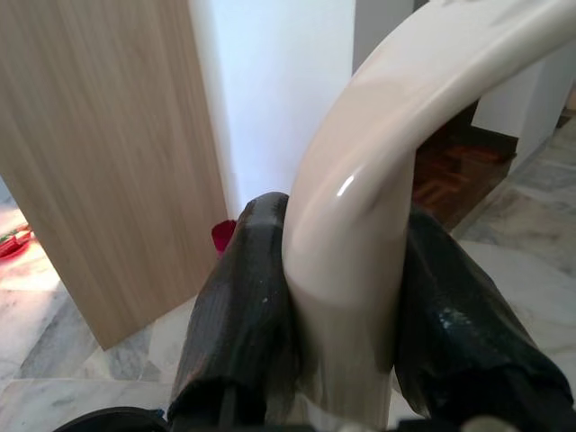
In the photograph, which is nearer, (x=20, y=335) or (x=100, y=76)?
(x=100, y=76)

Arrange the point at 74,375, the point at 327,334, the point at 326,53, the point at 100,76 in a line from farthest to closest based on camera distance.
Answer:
the point at 74,375
the point at 100,76
the point at 326,53
the point at 327,334

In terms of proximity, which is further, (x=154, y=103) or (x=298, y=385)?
(x=154, y=103)

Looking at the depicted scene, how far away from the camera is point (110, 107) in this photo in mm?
769

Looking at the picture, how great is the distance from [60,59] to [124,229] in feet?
1.265

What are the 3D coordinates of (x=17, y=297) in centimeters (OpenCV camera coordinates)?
(-86.3, 27.7, 116.0)

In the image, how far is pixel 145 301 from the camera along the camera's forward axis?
1003 millimetres

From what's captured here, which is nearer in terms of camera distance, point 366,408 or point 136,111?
point 366,408

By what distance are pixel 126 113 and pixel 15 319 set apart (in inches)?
30.13

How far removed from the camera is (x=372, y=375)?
2.73 inches

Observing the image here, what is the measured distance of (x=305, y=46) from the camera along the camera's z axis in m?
0.607

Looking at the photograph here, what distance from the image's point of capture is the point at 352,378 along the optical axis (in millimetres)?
69

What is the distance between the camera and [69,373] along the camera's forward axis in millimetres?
928

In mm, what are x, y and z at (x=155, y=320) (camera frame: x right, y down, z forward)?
(-385, 319, 1052)

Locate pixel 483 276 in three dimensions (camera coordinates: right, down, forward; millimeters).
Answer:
(33, 11, 62)

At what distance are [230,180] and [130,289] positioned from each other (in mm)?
388

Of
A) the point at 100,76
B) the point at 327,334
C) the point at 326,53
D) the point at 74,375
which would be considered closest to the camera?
the point at 327,334

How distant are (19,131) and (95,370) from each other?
0.610 metres

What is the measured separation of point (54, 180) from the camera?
0.752 meters

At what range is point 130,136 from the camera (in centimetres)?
81.5

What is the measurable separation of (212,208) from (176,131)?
0.815 ft

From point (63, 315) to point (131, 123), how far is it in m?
0.662

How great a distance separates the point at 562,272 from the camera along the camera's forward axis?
107.7 centimetres
